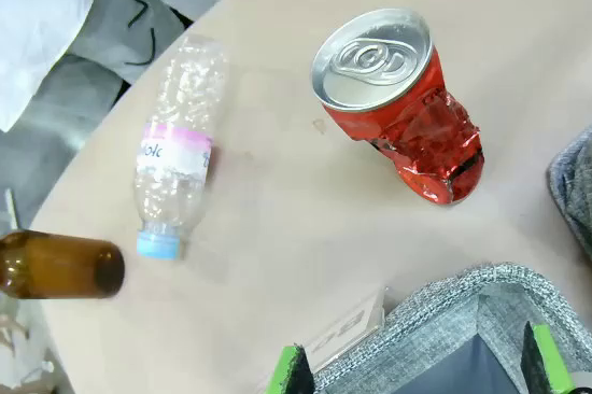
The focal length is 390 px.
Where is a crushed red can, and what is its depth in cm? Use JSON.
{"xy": [403, 106], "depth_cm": 13.9}
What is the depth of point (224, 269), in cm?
28.5
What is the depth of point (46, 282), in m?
0.238
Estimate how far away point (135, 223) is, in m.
0.317
